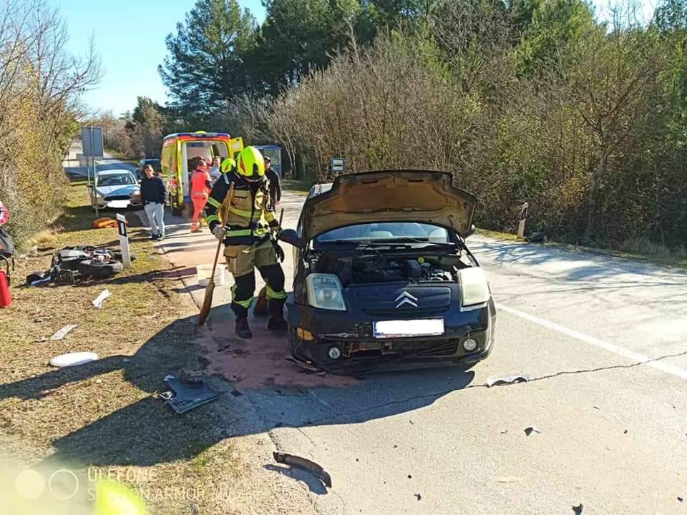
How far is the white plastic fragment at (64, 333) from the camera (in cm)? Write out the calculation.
Opposite edges: (52, 340), (75, 324)
True size ≈ 30.9 cm
Size in the image = √((75 − 52)² + (340 − 324)²) = 28 px
Focal length ≈ 550 px
Distance from the camera = focal length × true size ÷ size in the image = 550 × 30.9 ÷ 28 = 607.0 cm
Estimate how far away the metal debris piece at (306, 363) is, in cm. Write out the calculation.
Opposite edges: (285, 359), (321, 370)
True size ≈ 31.7 cm
Size in the image = √((321 − 285)² + (370 − 359)²) = 38 px
Distance from the camera = focal length × true size ÷ size in the image = 550 × 31.7 ÷ 38 = 458.8 cm
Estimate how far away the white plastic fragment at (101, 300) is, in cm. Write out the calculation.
Opposite edges: (93, 306), (109, 291)
True size ≈ 29.6 cm
Size in the image = √((109 − 93)² + (306 − 291)²) = 22 px
Distance from the camera = focal length × true size ÷ size in the image = 550 × 29.6 ÷ 22 = 740.0 cm
